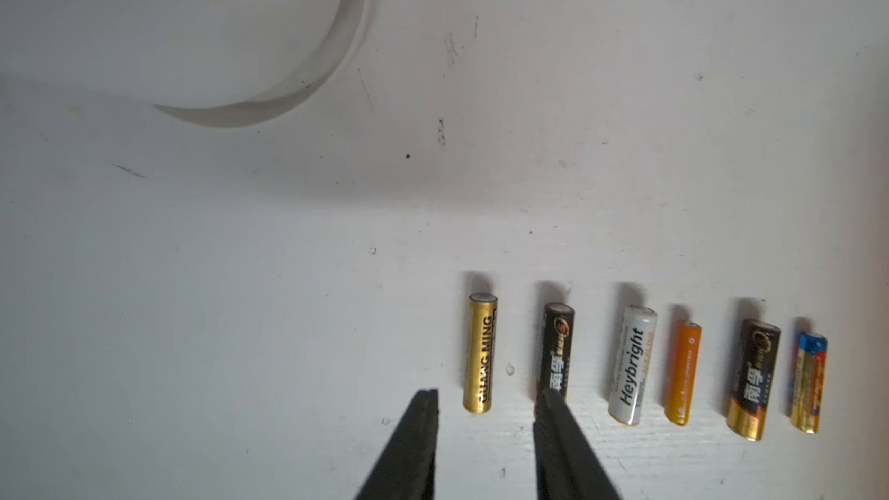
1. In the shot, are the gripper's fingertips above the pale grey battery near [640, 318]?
No.
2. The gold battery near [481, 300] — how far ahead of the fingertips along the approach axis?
Approx. 63 mm.
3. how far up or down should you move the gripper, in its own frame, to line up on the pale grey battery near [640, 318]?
Down by 27 mm.
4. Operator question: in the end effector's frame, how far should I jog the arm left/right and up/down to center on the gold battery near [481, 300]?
Left by 4 mm and down by 21 mm.
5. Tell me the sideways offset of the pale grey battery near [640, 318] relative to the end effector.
Right by 67 mm.
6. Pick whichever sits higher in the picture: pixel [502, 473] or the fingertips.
The fingertips.
